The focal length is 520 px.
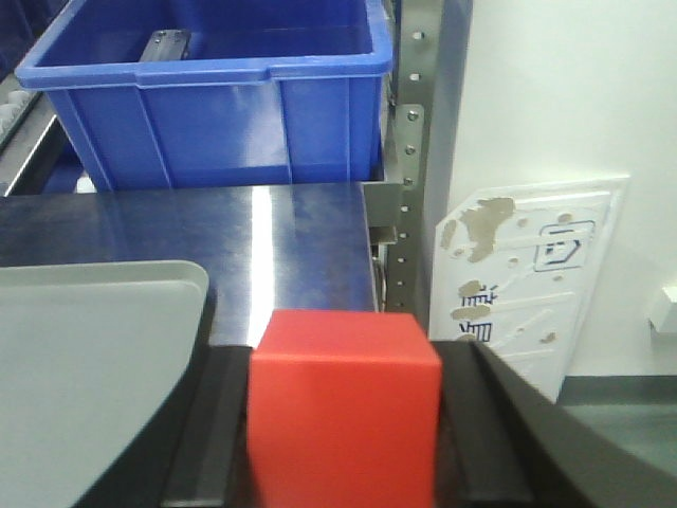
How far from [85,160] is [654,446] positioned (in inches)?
52.41

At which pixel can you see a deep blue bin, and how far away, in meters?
[222,95], 0.509 meters

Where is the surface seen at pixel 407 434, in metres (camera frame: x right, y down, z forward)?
(0.012, 0.034, 0.090)

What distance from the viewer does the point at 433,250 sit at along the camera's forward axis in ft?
2.991

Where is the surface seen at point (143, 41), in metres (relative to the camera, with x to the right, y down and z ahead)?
(-0.286, -0.284, 0.772)

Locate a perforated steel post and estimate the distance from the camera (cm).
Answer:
(408,159), 73.0 cm

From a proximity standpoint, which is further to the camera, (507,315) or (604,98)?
(507,315)

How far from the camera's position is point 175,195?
56.8 centimetres

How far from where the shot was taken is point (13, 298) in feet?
1.450

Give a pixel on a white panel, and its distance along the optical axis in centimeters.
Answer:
[529,274], 95.8 centimeters

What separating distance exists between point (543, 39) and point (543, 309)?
1.689 feet

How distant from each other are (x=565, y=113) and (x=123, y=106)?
2.024 feet

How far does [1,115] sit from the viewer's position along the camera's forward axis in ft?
2.517

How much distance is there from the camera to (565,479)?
66 millimetres

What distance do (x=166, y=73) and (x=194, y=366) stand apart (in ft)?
1.437

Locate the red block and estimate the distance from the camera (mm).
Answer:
(341, 413), 88 mm

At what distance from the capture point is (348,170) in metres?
0.583

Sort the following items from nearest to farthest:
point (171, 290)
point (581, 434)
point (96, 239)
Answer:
point (581, 434) → point (171, 290) → point (96, 239)

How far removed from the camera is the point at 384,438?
0.294 ft

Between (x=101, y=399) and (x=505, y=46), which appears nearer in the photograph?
(x=101, y=399)

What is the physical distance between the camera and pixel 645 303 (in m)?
1.056
